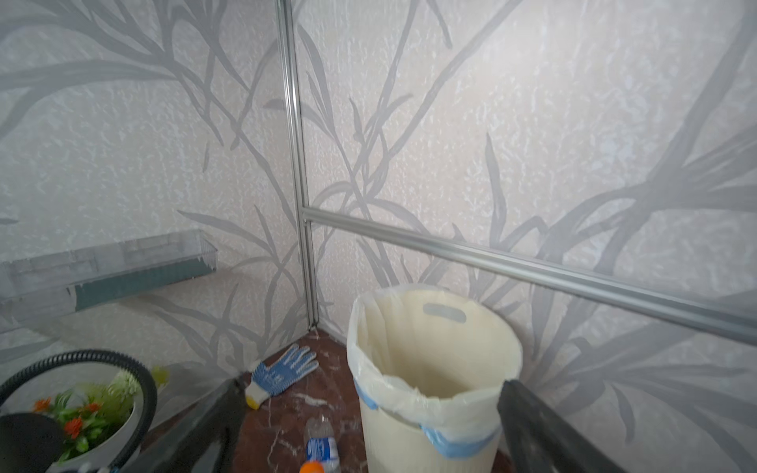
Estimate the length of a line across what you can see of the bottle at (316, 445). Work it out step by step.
Physical size ≈ 5.9 cm
Opposite edges: (306, 447), (336, 443)
Apparent size = sqrt((336 - 306)^2 + (447 - 443)^2) = 30 px
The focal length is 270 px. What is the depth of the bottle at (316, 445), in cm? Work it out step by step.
Distance = focal length * physical size / apparent size = 270 * 5.9 / 30 = 53.1 cm
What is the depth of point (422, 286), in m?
0.56
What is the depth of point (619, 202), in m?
0.38
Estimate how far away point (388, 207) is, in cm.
66.4
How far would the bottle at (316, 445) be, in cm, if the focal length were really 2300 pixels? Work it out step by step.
Distance = focal length * physical size / apparent size = 2300 * 5.9 / 30 = 452.3 cm
